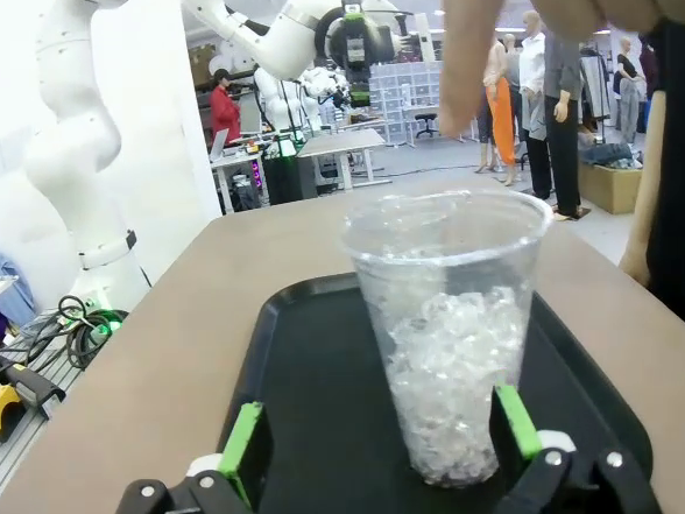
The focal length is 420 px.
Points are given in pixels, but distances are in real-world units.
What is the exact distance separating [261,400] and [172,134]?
66.43 inches

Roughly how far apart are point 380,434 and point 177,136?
1.76 meters

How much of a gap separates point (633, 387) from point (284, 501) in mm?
230

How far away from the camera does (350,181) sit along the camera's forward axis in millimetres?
3347

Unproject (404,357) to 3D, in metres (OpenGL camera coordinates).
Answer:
(0.025, -0.040, -0.165)

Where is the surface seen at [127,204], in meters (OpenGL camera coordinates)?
(-0.981, 0.245, -1.767)

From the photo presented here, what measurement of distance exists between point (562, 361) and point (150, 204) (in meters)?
1.86

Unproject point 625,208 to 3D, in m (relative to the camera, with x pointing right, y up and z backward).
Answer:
(2.472, 0.444, -3.137)

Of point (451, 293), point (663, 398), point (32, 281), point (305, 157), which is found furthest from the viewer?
point (305, 157)

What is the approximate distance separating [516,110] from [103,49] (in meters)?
3.96

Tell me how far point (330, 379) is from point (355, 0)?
44.5 centimetres

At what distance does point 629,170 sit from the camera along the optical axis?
3.02 m

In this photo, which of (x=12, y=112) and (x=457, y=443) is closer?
(x=457, y=443)

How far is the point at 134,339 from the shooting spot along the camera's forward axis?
1.390 feet

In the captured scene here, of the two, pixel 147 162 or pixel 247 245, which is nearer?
pixel 247 245

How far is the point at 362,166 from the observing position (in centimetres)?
530.3

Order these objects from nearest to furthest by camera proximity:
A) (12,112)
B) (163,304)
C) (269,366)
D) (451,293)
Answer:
(451,293), (269,366), (163,304), (12,112)

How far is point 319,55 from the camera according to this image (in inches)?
26.35

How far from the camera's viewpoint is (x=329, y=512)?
0.20 m

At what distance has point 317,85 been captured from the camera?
10.922 feet

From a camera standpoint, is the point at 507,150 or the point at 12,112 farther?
the point at 507,150

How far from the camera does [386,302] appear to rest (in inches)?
6.11

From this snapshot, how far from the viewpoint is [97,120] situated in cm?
65.3
